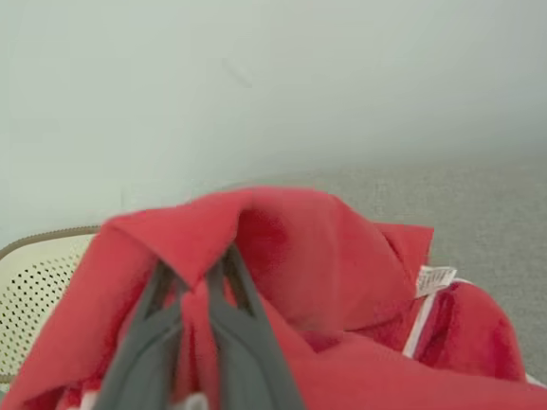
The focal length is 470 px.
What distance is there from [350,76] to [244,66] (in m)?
0.09

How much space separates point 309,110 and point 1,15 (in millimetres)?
286

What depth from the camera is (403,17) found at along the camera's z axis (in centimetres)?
37.8

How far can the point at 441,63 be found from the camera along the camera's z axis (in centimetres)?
40.4

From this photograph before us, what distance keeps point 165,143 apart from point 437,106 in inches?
9.83

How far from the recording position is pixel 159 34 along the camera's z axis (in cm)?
38.1

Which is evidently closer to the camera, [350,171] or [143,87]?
[143,87]

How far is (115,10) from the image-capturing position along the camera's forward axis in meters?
0.37

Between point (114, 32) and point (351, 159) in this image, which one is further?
point (351, 159)

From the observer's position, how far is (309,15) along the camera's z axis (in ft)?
1.23

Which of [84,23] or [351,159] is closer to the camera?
[84,23]

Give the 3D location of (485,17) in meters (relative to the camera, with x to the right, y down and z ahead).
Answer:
(0.159, -0.143, 0.379)

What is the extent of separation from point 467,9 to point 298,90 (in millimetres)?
140

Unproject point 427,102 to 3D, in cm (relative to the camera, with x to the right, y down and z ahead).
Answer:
(12.9, -8.9, 42.7)

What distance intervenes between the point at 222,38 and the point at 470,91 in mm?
214

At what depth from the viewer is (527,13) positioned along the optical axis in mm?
378

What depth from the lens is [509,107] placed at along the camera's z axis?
16.97 inches

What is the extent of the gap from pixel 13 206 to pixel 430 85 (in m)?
0.46

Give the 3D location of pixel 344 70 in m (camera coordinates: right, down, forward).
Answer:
(0.057, -0.114, 0.406)

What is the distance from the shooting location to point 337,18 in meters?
0.38

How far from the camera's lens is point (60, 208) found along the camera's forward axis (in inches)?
20.06
